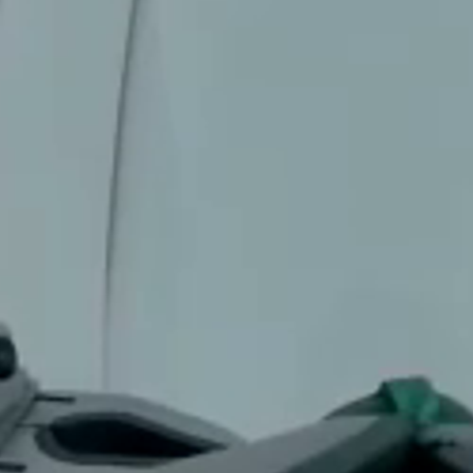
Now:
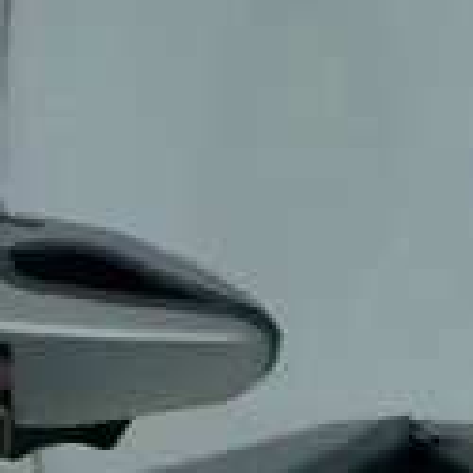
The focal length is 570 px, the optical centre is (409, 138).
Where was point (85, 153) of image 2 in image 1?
[205, 374]
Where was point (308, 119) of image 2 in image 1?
[435, 354]
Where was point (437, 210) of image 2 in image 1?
out of view
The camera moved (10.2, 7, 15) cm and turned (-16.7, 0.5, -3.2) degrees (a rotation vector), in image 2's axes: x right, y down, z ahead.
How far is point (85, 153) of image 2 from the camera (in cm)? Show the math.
Match in image 1: (205, 374)
Lens distortion: too large to triangulate
Estimated depth ≈ 67.4 cm
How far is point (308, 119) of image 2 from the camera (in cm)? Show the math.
Match in image 1: (435, 354)
Lens distortion: too large to triangulate
Estimated depth ≈ 49.0 cm
